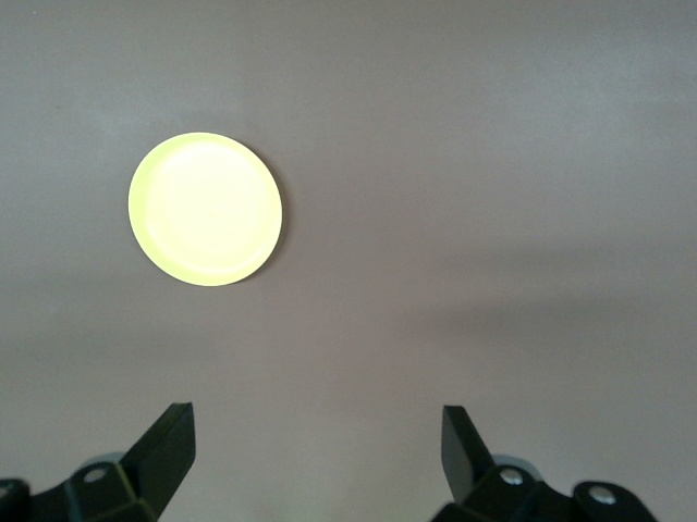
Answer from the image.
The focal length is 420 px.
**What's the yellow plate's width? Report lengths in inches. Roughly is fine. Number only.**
7

